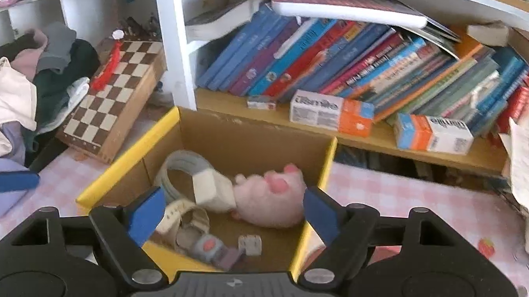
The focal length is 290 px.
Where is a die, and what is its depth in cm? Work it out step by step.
Position in the image: (250, 244)
Edge pixels: (237, 245), (262, 245)
Size in pixels = 262 − 237 = 25 px
Physical size ≈ 2.9 cm
Depth = focal length × physical size / size in pixels = 290 × 2.9 / 25 = 33.6 cm
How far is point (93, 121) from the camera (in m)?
0.513
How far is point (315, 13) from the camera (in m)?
0.341
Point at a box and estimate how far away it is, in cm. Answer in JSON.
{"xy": [125, 171], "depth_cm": 34.7}
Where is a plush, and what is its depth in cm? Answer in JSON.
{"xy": [270, 198], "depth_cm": 33.6}
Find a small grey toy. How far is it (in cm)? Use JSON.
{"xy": [207, 247], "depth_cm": 30.8}
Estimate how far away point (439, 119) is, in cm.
42.8
